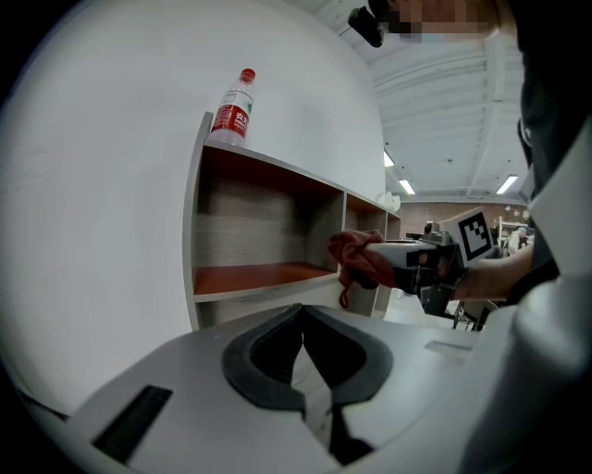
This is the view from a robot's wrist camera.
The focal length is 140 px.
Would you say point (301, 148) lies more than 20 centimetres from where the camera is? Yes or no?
yes
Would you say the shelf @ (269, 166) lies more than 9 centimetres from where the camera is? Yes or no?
yes
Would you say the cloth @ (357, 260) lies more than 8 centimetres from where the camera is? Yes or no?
yes
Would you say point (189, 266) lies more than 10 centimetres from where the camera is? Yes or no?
yes
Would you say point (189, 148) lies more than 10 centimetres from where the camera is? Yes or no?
yes
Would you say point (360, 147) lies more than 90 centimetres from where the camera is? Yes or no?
no
